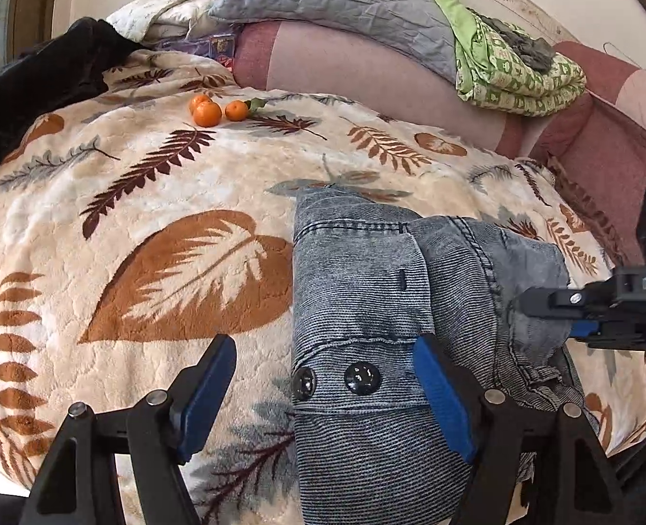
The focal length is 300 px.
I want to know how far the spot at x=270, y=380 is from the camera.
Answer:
About 0.14 meters
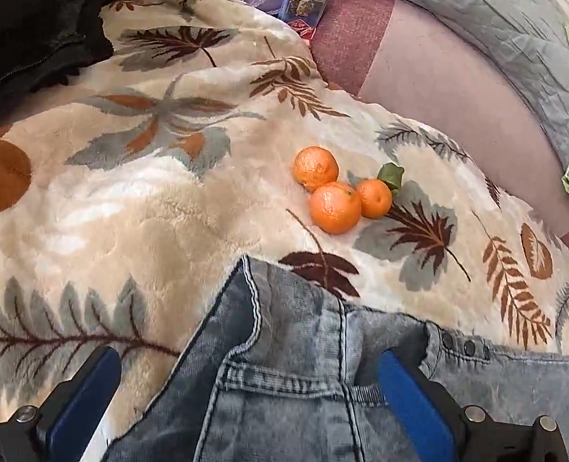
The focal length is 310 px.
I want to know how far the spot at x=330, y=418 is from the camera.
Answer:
About 0.12 meters
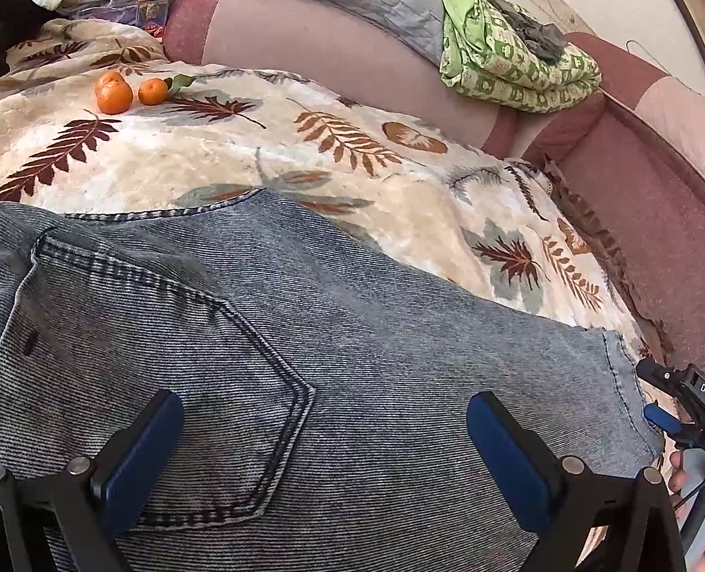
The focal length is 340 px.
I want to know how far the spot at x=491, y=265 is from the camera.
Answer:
About 0.32 meters
